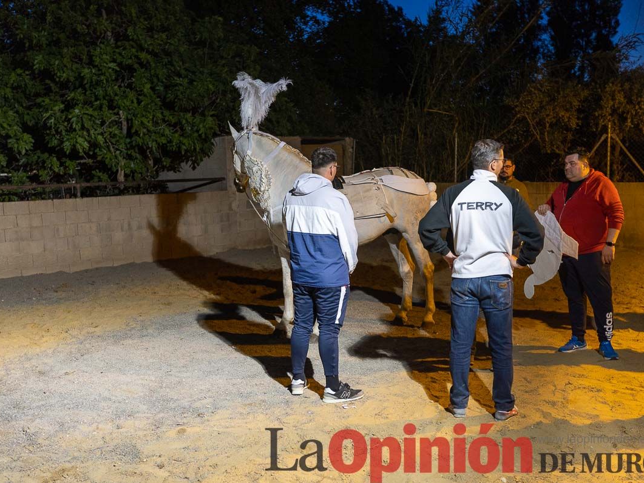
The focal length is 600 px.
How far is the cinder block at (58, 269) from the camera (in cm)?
948.4
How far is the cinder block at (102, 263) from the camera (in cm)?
1000.0
